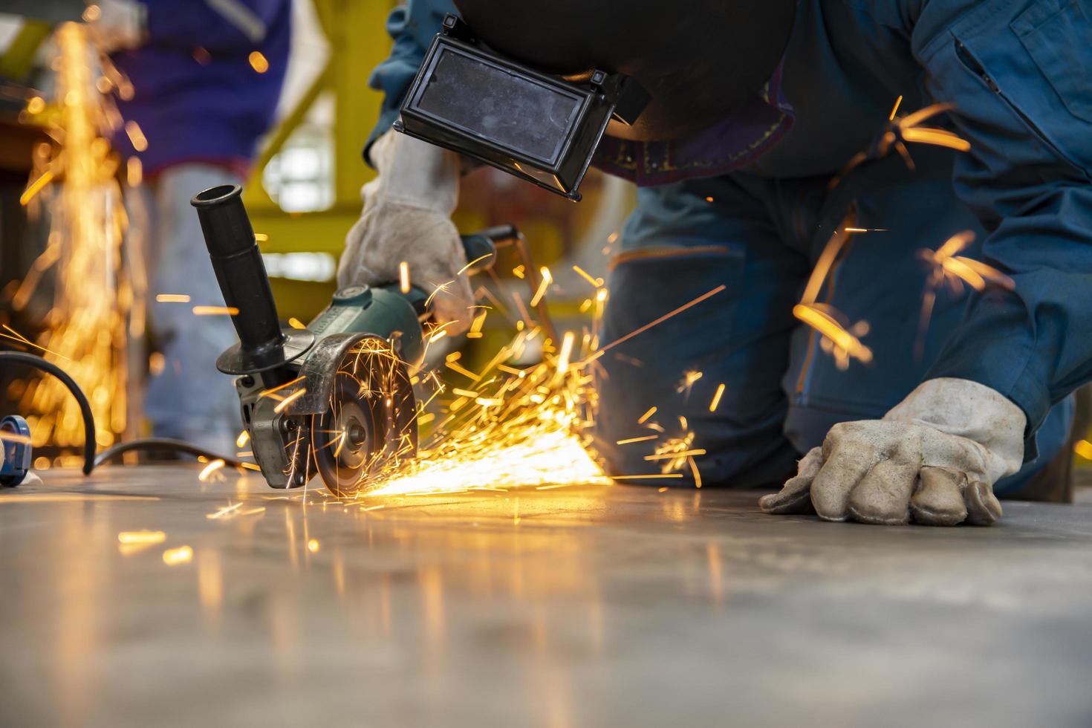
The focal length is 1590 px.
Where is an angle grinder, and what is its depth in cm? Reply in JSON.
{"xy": [322, 362], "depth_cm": 104.6}
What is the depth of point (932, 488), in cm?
97.9
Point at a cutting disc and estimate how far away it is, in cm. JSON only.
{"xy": [365, 423], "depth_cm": 110.7}
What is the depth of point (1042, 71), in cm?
107.0
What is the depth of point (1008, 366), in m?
1.049
